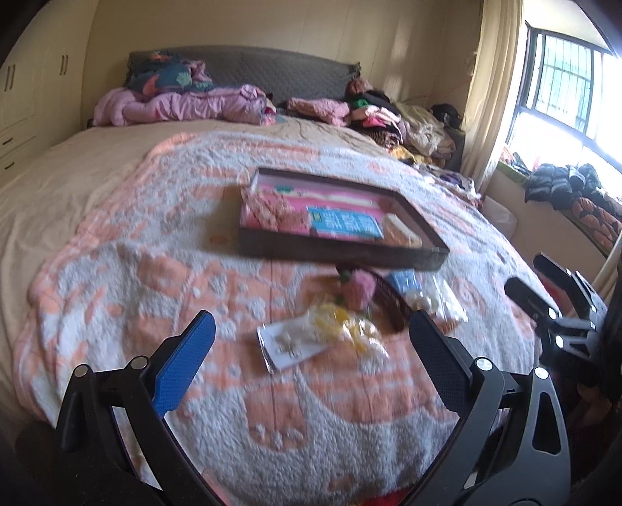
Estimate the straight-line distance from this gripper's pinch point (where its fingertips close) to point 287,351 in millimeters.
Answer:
74

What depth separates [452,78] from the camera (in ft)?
5.20

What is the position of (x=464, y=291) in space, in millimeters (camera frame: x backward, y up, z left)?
(-307, -66, -235)

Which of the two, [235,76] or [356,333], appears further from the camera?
[235,76]

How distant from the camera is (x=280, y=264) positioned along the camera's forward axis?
0.28 metres

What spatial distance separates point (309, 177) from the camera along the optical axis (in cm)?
46.0

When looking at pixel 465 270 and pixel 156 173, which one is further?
pixel 156 173

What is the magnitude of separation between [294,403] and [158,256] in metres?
0.20

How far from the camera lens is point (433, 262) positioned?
32.0cm

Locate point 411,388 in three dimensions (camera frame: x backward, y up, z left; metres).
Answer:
(-0.180, -0.130, -0.093)

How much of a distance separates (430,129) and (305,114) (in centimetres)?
99.7

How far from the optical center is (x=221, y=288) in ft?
0.73

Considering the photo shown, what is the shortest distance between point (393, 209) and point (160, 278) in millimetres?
444

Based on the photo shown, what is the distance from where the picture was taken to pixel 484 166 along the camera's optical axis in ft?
4.66

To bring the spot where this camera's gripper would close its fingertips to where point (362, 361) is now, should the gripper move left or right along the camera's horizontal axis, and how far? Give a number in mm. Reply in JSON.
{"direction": "right", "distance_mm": 48}

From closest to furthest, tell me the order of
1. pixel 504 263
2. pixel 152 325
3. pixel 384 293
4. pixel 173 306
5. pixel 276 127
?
pixel 152 325, pixel 173 306, pixel 384 293, pixel 504 263, pixel 276 127

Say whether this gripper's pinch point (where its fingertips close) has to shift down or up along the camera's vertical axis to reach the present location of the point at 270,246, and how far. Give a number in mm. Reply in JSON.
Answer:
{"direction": "up", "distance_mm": 36}

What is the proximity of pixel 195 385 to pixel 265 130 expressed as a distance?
1.11 metres

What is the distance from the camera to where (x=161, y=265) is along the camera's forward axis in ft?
0.70

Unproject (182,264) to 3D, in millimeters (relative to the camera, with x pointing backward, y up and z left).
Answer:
(-228, -18, 135)

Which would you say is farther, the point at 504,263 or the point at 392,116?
the point at 392,116

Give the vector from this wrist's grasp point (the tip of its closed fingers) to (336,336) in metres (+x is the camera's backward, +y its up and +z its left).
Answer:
(-0.067, -0.042, -0.023)

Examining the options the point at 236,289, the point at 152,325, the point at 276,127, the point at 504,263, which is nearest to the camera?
the point at 152,325

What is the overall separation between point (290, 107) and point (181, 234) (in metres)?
1.79

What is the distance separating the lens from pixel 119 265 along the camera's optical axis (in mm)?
208

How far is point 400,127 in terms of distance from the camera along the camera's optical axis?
5.241 feet

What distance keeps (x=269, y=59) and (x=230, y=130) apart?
4.135 ft
